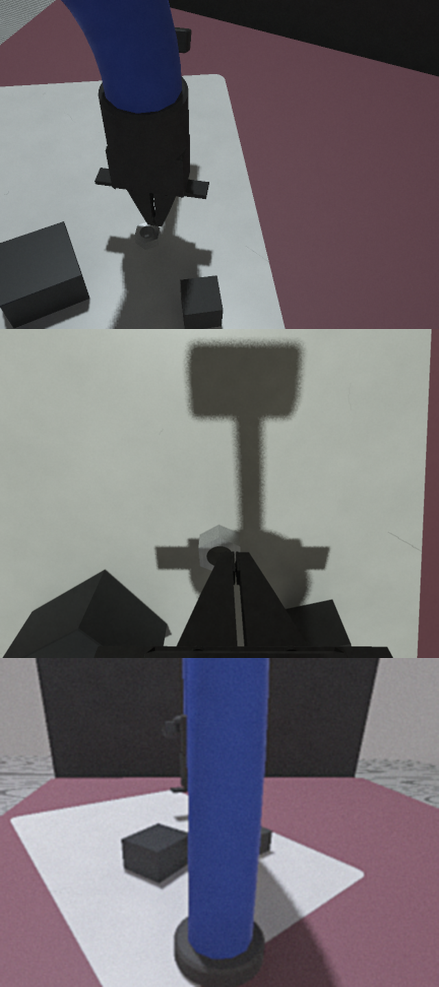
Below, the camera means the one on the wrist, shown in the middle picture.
How far away does the box at [87, 622] sit from the point where this was shot? (Unit: centimeters) Answer in JSON.
=> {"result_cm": 18.0}
From where this photo was taken, how far away is the spot at [291, 360]? (Unit: centimeters) Answer in JSON.
=> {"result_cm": 14.9}
Tell me: the block at [319, 625] or the nut at [214, 539], which is nearer the camera? Answer in JSON.
=> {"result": "nut"}
depth of the spot at [105, 561]
(Unit: centimeters) Answer in JSON.
=> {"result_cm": 21.1}
